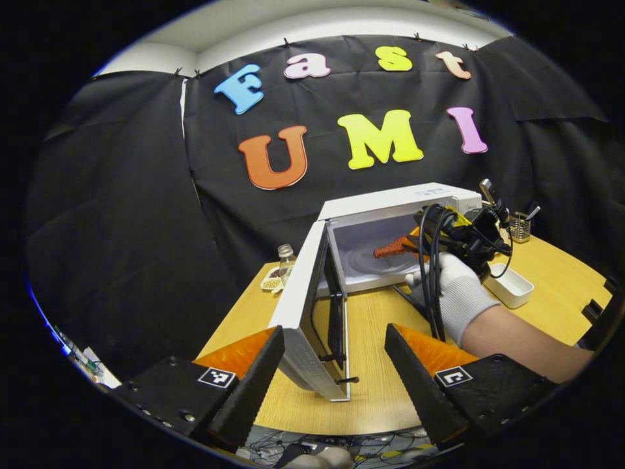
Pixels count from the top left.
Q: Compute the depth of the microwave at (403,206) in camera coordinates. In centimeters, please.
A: 40.5 cm
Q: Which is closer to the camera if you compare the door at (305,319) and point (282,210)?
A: the door at (305,319)
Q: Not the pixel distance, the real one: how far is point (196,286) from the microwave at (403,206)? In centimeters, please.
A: 85.0 cm
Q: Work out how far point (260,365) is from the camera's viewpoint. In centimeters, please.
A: 9.1 cm
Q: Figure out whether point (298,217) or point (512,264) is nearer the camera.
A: point (512,264)
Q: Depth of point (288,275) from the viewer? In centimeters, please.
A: 40.9 cm
